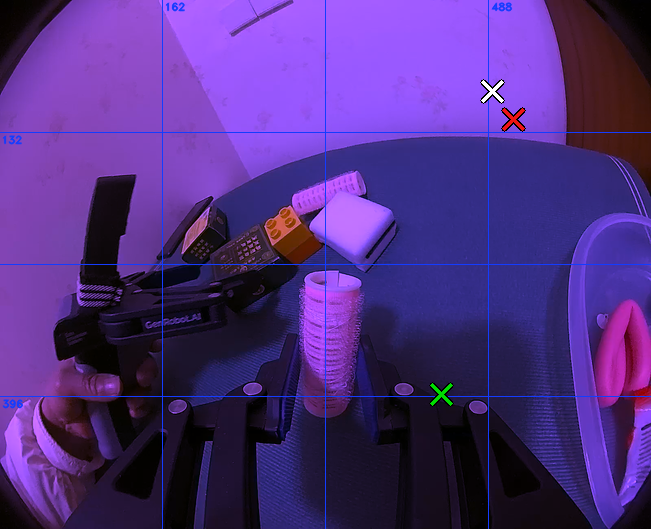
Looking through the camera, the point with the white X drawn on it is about 29.7 centimeters away.
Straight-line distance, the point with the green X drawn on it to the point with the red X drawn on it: 51.3 centimeters.
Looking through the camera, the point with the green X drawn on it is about 11.7 centimeters away.
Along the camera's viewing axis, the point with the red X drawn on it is 31.6 centimeters out.
